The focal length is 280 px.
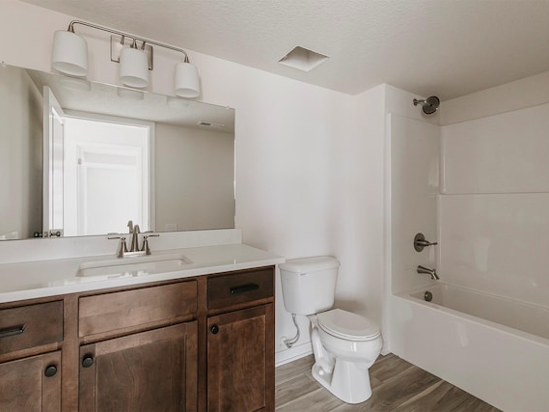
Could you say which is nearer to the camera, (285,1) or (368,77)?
(285,1)

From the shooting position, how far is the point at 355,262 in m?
2.41

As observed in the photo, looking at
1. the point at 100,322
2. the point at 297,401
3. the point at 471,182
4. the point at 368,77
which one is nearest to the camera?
the point at 100,322

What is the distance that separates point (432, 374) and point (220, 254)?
1730mm

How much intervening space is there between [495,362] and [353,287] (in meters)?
1.02

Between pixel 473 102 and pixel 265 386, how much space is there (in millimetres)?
2752

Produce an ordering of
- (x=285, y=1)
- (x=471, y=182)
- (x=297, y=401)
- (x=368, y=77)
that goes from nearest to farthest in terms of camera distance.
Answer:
(x=285, y=1) < (x=297, y=401) < (x=368, y=77) < (x=471, y=182)

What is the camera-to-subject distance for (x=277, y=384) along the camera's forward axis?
1.86 metres

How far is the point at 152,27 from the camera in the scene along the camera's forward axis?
4.94ft

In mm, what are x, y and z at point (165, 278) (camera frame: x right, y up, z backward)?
(-427, -284, -1102)

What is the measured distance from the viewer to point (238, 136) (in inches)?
75.2

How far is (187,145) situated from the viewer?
1768 millimetres

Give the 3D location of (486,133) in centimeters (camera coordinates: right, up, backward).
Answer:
(183, 62, -236)

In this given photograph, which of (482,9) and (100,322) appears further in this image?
(482,9)

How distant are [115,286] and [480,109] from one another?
2.95m

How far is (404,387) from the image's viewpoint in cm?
181

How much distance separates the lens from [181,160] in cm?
175

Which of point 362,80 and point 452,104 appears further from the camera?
point 452,104

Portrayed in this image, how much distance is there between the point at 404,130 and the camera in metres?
2.33

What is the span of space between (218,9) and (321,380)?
89.1 inches

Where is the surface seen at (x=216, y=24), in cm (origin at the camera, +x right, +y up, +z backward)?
(-30, 96, -148)

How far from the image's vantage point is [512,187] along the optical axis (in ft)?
7.23

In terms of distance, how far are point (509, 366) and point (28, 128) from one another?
2.84 meters
